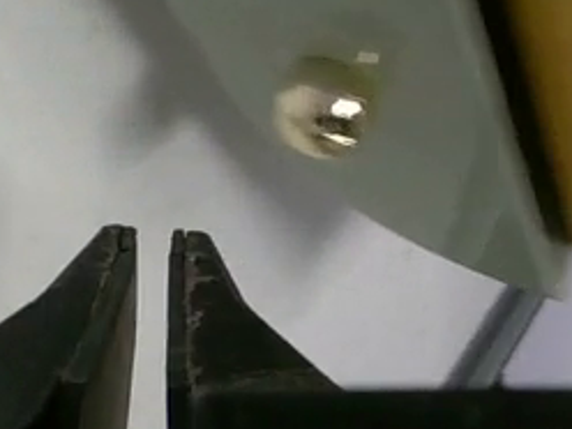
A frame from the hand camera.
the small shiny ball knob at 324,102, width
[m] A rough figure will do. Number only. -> 0.02
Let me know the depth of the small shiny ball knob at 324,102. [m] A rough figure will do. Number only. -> 0.18
